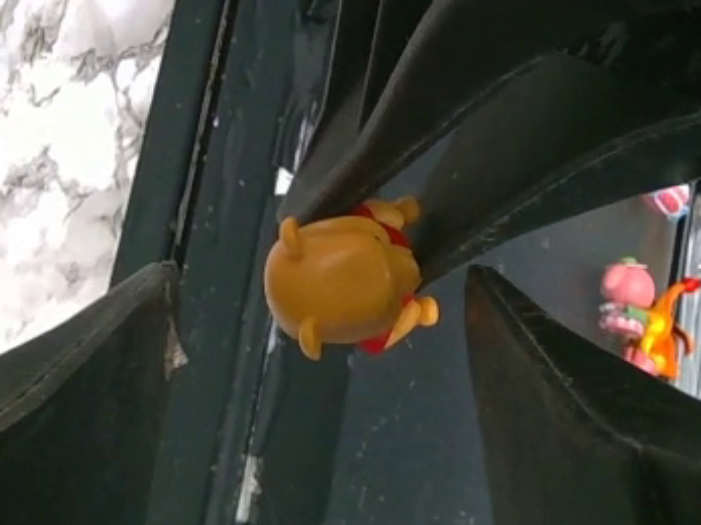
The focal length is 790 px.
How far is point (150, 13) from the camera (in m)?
0.418
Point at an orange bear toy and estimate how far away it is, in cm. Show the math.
Pixel: (340, 279)
Edge pixels: (268, 295), (417, 268)
Size in pixels = √((417 − 268)² + (295 − 268)²) = 151 px
True size ≈ 2.8 cm
Distance from the camera = focal length × true size / size in pixels = 790 × 2.8 / 151 = 14.6 cm
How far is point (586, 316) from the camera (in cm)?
62.3
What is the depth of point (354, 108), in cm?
16.3
